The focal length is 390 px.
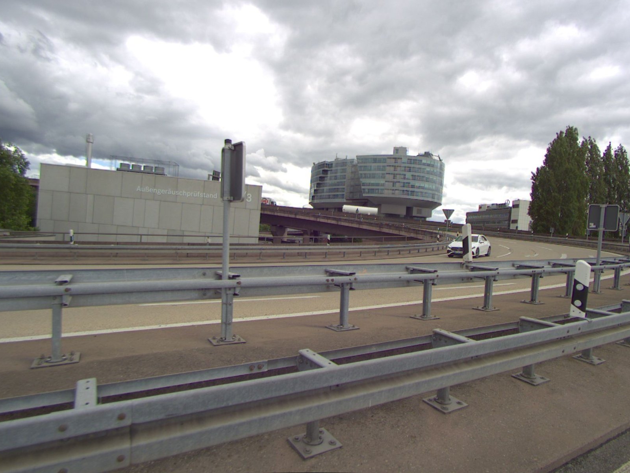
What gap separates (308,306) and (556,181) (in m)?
58.7

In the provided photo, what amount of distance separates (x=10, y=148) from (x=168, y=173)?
2055 cm

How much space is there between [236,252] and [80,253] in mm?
6865

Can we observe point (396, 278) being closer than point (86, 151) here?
Yes

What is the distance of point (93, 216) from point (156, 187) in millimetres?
10608

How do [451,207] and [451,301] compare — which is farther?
[451,207]

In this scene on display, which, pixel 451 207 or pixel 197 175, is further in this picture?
pixel 197 175

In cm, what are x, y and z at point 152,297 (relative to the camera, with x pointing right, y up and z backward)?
(-151, -54, -360)

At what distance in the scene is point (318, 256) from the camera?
20.8 m

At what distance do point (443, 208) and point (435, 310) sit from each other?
36.5 meters

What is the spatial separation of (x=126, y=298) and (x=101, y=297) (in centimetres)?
19

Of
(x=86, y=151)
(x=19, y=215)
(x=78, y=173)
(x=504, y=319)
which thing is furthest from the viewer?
(x=86, y=151)

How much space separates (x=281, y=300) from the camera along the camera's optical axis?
6410 millimetres

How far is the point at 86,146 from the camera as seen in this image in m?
79.2

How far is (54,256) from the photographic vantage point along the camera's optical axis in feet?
51.4

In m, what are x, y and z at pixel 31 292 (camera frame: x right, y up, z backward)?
(-2.05, -0.39, -2.80)

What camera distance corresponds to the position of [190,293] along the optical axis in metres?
3.80

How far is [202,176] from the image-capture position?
210 ft

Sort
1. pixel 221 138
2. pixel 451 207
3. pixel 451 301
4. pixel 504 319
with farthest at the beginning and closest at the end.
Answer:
pixel 451 207 > pixel 451 301 > pixel 504 319 > pixel 221 138

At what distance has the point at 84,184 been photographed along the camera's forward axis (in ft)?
201

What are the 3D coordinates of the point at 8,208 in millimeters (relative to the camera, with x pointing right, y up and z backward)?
(-37593, 3310, -47516)

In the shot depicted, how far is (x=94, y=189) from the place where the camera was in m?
61.4

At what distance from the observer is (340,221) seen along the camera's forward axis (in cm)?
7633
